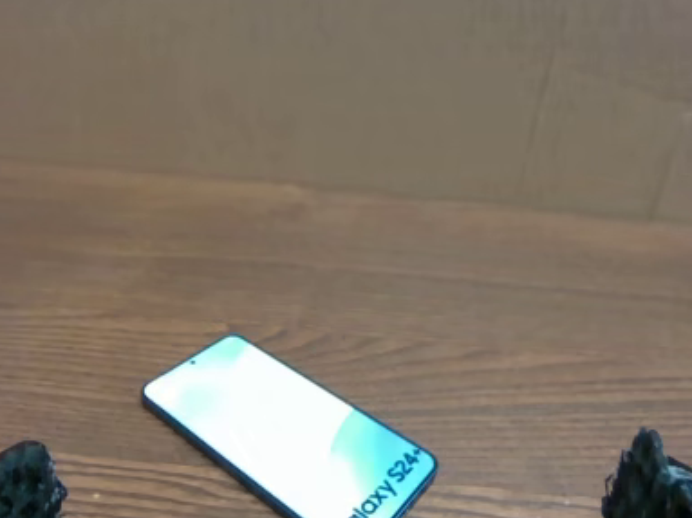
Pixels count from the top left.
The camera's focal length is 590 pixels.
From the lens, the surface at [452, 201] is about 25 inches away.
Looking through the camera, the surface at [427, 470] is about 12 inches away.
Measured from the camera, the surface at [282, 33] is 22 inches away.
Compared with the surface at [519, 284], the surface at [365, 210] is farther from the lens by 4 inches.
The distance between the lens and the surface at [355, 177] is 25 inches.
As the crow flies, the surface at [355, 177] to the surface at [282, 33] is 6 inches.
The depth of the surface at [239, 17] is 22 inches.
